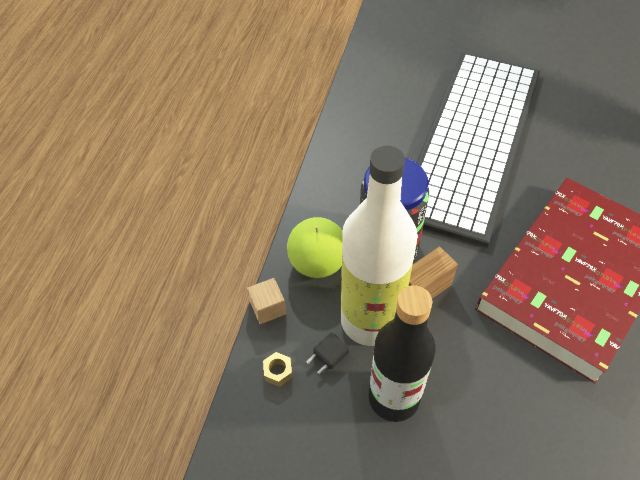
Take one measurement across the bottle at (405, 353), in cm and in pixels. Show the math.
Actual size ≈ 5.6 cm
Opposite edges: (374, 346), (432, 360)
Size in pixels = √((432 − 374)² + (360 − 346)²) = 60 px
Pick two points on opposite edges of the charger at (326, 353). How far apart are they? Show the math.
Actual size ≈ 3.1 cm
Opposite edges: (318, 345), (336, 363)
Size in pixels = √((336 − 318)² + (363 − 345)²) = 25 px
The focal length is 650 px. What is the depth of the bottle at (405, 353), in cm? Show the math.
Depth = focal length × actual size / size in pixels = 650 × 5.6 / 60 = 60.7 cm
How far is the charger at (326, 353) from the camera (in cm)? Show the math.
Depth = focal length × actual size / size in pixels = 650 × 3.1 / 25 = 80.6 cm
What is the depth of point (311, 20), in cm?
217.5
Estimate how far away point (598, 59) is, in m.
1.075
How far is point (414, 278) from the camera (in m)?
0.787
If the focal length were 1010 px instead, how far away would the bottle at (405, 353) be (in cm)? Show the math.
Depth = focal length × actual size / size in pixels = 1010 × 5.6 / 60 = 94.3 cm
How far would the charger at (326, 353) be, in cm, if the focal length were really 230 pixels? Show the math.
Depth = focal length × actual size / size in pixels = 230 × 3.1 / 25 = 28.5 cm
